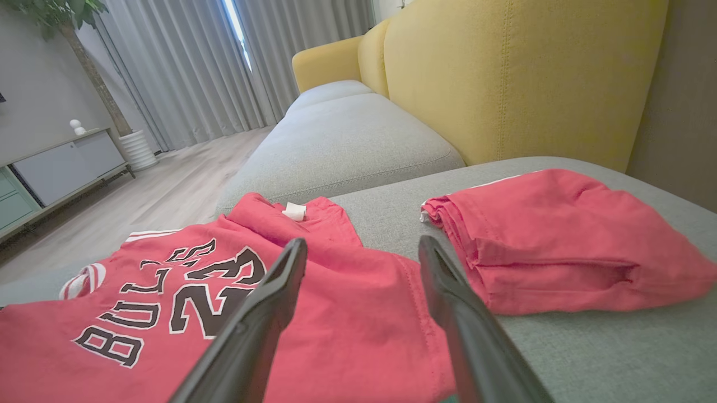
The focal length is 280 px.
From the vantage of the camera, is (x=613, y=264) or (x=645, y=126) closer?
(x=613, y=264)

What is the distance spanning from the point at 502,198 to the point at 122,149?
3320 millimetres

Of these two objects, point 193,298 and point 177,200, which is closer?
point 193,298

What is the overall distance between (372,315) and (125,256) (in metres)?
0.306

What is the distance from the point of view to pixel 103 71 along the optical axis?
2846 millimetres

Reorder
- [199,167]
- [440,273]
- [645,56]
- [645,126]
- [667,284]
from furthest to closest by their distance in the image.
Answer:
[199,167], [645,126], [645,56], [667,284], [440,273]

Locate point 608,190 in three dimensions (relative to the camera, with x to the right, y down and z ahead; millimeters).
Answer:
(203, -28, 218)

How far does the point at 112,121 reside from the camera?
275.1cm

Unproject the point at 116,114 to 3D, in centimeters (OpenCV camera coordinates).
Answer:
(-240.3, -108.3, 263.3)

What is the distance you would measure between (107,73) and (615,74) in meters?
4.271

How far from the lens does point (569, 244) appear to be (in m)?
0.171

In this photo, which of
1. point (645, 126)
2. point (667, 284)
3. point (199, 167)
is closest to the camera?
point (667, 284)

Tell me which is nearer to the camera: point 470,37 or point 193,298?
point 193,298

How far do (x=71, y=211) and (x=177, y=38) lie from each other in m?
2.142

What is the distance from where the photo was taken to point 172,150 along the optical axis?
3.467 meters

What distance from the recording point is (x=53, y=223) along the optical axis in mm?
1947

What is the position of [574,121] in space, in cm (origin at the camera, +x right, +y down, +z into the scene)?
(38.0, -18.1, 47.7)

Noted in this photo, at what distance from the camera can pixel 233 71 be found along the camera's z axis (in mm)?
3162

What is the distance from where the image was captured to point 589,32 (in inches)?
15.97

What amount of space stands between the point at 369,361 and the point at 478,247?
9.8 centimetres

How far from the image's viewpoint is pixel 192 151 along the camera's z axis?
10.142 feet

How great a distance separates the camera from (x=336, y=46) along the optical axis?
241.3 centimetres

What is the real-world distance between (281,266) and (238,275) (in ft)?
0.564
